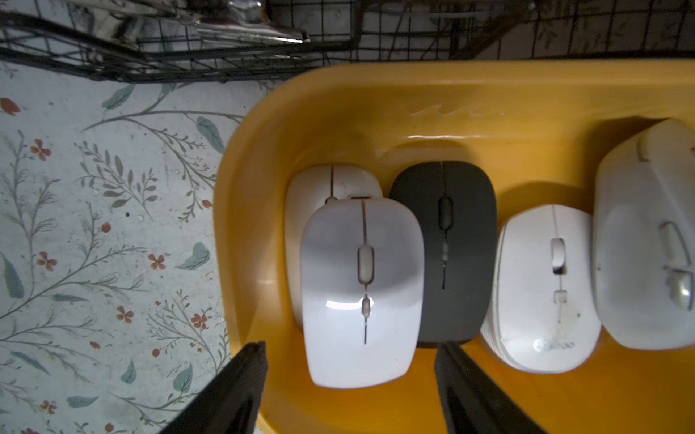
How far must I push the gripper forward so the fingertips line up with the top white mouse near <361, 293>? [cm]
1.6 cm or so.

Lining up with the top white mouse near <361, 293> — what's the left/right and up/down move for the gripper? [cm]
Move 0.6 cm to the right and 1.4 cm up.

